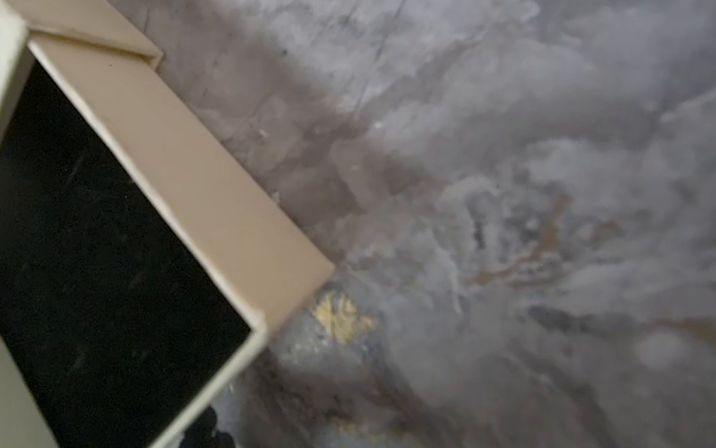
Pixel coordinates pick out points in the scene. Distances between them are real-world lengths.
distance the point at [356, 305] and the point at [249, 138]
0.036 m
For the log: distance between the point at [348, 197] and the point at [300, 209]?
0.010 m
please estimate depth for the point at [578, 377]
0.083 m
